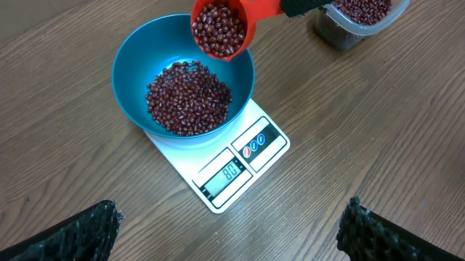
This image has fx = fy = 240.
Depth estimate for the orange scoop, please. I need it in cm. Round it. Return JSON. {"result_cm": 20}
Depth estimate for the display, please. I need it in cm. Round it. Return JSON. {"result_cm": 33}
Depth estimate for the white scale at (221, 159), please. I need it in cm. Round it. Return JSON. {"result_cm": 33}
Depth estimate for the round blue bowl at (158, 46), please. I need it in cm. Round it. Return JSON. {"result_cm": 32}
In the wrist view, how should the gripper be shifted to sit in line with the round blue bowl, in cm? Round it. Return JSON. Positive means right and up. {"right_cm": -10, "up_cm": 4}
